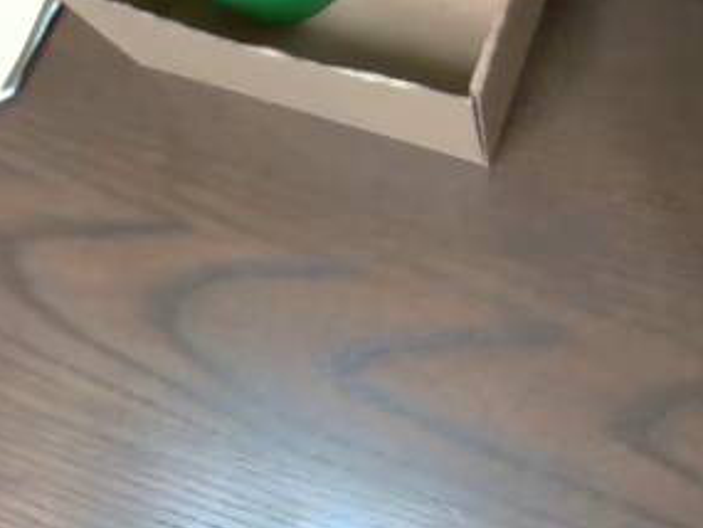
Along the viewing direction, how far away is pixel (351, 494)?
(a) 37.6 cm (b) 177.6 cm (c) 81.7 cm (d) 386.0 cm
a
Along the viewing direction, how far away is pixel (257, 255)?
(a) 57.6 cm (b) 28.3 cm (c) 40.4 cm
c
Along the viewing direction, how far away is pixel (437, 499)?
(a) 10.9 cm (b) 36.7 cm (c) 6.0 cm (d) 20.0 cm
b
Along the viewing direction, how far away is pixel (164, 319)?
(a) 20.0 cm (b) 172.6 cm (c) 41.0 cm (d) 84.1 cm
c
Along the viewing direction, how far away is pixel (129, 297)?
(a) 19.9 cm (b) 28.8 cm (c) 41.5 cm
c
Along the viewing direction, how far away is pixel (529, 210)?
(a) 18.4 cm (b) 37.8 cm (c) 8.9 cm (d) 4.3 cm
b
